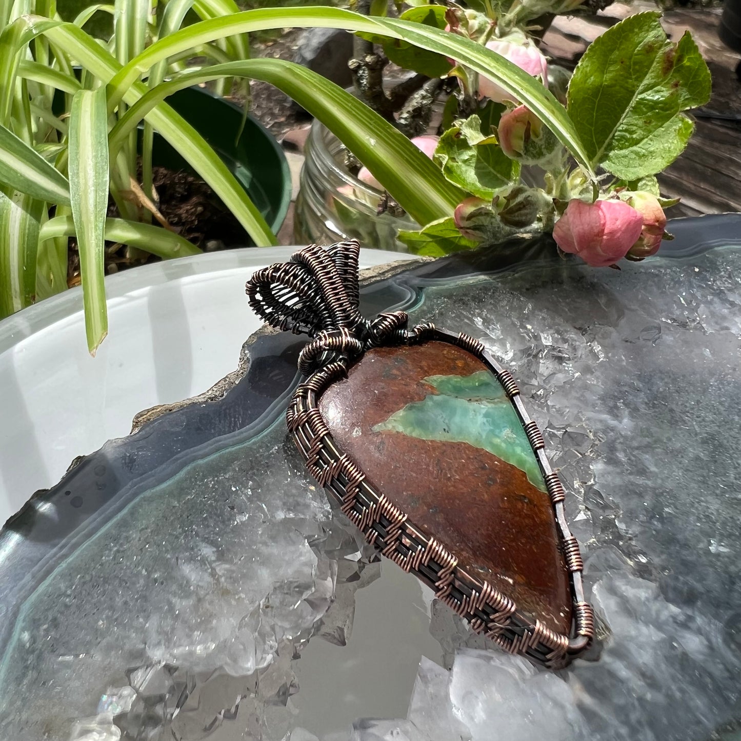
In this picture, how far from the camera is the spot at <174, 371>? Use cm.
Around 14.4 cm.

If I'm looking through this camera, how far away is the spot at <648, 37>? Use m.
Around 0.124 m.

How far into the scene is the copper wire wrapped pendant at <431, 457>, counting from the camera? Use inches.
Roughly 4.3 in from the viewpoint.

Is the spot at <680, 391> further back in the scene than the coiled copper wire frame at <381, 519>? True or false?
True

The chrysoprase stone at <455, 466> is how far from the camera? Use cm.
10.9 cm from the camera.

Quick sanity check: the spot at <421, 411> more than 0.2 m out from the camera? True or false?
False

